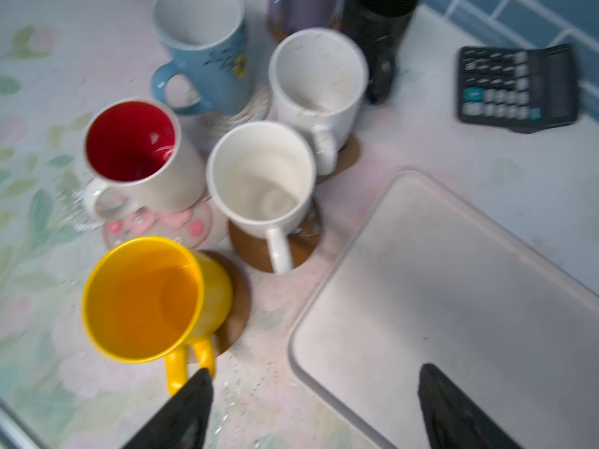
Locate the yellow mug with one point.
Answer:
(149,299)

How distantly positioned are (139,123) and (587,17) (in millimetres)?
563

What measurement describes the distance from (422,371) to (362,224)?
230 mm

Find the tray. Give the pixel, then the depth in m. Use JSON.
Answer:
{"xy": [492, 311], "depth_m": 0.286}

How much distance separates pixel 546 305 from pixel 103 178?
1.630 ft

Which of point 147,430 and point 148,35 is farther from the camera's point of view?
point 148,35

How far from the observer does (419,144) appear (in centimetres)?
34.6

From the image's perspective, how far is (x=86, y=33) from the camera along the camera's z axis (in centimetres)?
38.3

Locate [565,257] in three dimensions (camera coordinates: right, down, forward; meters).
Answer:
(0.346, 0.039, 0.308)

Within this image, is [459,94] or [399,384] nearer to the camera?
[399,384]

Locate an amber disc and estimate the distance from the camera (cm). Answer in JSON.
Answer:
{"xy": [236, 307], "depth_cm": 27.8}

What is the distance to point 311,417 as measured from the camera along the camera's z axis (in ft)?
0.844

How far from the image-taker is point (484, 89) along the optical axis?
0.350 m

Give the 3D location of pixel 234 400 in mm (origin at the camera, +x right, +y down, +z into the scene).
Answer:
(-67, 172, 261)

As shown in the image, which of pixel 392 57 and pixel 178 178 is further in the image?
pixel 392 57

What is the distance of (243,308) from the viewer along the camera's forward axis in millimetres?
278

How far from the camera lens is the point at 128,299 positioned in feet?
0.734

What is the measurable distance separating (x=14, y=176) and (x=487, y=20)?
690 mm

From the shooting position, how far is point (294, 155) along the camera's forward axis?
0.769ft

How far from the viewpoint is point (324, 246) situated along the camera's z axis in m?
0.305
